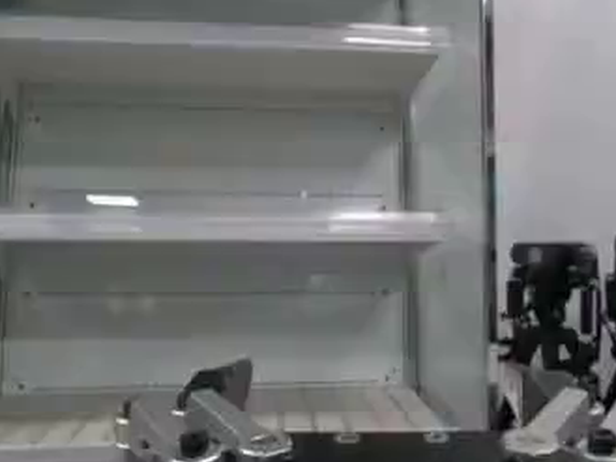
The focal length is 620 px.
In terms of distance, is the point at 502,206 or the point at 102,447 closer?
the point at 102,447

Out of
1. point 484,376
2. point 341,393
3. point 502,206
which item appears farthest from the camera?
point 502,206

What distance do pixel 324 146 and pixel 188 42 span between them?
444 millimetres

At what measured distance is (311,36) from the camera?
3.894 ft

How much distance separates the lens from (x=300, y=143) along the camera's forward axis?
1.495 meters

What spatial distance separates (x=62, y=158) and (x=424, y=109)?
827 mm

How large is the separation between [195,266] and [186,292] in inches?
2.46

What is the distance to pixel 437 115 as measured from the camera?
4.065 feet

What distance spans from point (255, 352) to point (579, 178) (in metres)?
1.066

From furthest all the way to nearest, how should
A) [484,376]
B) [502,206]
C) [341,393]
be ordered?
[502,206] > [341,393] > [484,376]

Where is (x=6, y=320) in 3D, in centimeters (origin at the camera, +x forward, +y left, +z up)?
(138.1, 65.5, -19.5)

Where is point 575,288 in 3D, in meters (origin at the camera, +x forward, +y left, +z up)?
(1.179, -0.524, -0.113)

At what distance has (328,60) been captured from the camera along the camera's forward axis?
1.244m

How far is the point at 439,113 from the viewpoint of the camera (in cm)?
122.5

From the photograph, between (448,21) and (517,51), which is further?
(517,51)

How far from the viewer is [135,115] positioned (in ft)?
4.800

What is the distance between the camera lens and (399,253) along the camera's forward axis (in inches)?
57.02

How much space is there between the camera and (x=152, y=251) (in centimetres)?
141.7

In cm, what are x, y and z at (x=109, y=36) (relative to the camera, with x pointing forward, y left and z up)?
(116.7, 36.8, 36.3)

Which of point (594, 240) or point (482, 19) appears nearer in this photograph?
point (482, 19)

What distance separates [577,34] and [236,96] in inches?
41.70

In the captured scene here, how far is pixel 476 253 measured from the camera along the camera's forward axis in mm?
1016

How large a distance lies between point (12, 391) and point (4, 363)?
6.3 cm
